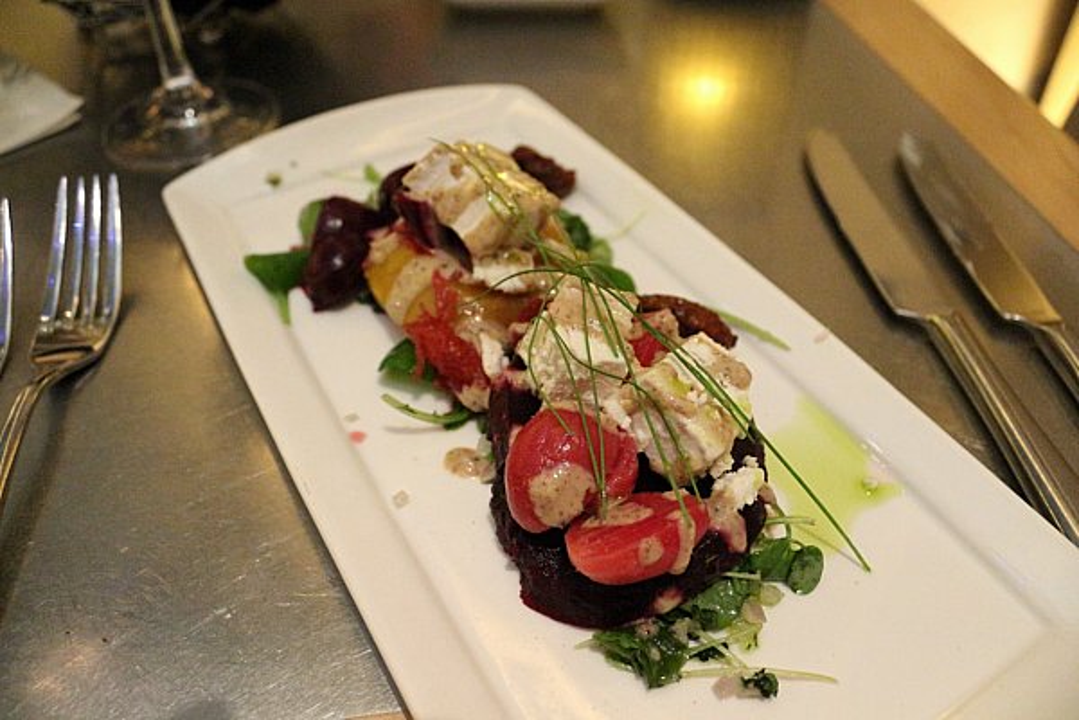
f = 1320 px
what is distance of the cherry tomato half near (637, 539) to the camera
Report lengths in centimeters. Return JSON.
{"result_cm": 31.2}
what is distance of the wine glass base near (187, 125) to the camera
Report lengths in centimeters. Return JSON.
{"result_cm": 51.3}
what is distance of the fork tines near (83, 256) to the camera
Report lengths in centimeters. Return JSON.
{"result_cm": 42.0}
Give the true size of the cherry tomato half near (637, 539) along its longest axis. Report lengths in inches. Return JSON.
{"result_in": 1.3}
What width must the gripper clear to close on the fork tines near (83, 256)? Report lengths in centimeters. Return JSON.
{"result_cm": 2.2}
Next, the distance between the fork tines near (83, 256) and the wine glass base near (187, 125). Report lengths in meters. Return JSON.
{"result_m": 0.110}
